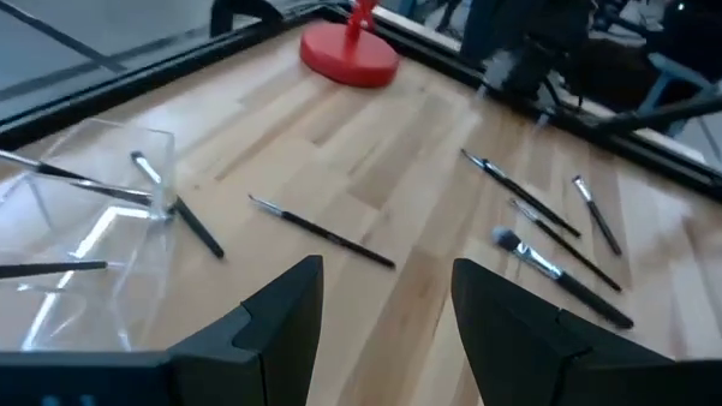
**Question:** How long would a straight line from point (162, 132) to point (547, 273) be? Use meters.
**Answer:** Around 0.393 meters.

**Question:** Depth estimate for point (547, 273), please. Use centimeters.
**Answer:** Close to 37.4 centimeters.

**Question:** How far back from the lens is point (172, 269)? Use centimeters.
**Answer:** The camera is 27.6 centimeters from point (172, 269).

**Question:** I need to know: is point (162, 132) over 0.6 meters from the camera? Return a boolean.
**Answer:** False

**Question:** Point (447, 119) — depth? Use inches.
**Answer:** Estimated at 21.5 inches.

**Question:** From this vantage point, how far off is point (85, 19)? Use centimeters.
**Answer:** Close to 210.7 centimeters.

